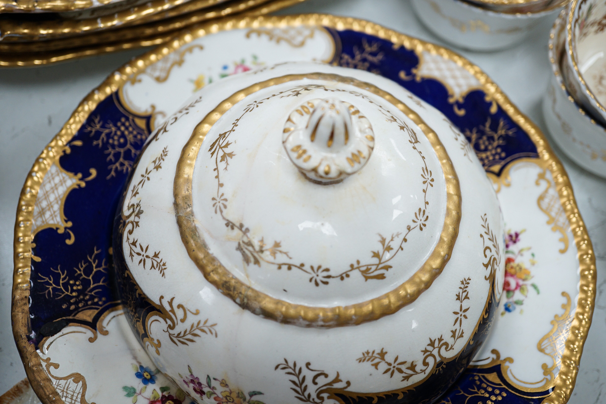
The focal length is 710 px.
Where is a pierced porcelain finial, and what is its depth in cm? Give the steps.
Location: (328, 139)
Endpoints: (284, 128), (371, 150)
Apparent size = √((371 − 284)² + (150 − 128)²) = 90 px
Physical size ≈ 2.7 cm
Distance from the camera = focal length × physical size / apparent size = 710 × 2.7 / 90 = 21.3 cm
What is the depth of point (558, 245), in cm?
32.1
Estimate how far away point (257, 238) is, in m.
0.23
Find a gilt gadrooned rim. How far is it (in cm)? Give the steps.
Location: (300, 310)
Endpoints: (176, 201), (450, 254)
Apparent size = √((450 − 176)² + (254 − 201)²) = 279 px
Physical size ≈ 9.4 cm
Distance from the camera = focal length × physical size / apparent size = 710 × 9.4 / 279 = 23.9 cm
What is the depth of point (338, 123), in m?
0.21
